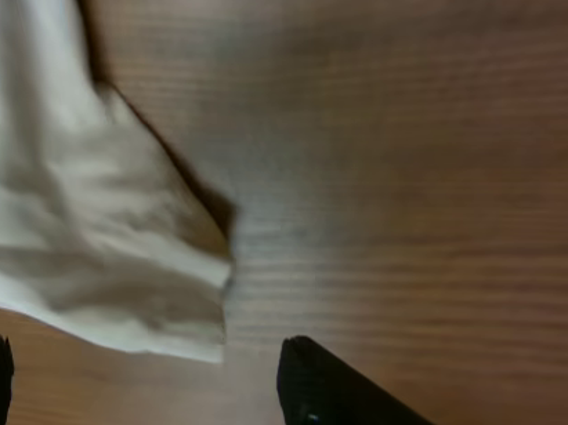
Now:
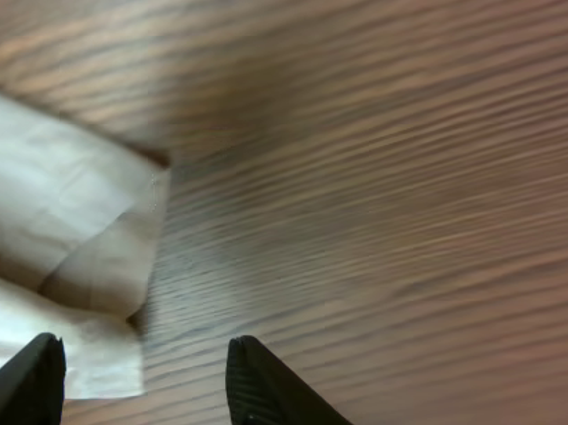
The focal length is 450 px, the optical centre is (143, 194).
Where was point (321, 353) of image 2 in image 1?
[542, 310]
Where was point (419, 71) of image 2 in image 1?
out of view
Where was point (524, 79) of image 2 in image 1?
out of view
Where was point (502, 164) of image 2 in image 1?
out of view
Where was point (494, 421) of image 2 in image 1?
out of view
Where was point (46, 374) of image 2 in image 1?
on the gripper
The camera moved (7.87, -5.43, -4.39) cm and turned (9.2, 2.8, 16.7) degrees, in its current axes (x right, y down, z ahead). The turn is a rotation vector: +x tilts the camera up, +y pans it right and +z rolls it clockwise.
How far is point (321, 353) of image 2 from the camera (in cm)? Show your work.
Match in image 1: (542, 310)
Lens distortion: small
With the camera's turn undone = (542, 310) rotated by (-9.2, -2.8, -16.7) degrees = (543, 264)
Disparity in x = 543 − 321 = 222 px
Pixels from centre = 543 − 143 = 400 px
Depth = (focal length × move right − pixels from centre × move ahead) / disparity = (450 × 7.87 − 400 × (-4.39)) / 222 = (3541.5 − (-1756)) / 222 = 5297.5 / 222 = 23.9 cm
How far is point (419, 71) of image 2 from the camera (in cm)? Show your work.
Match in image 1: out of view, so can't triangulate
Depth ≈ 18.2 cm
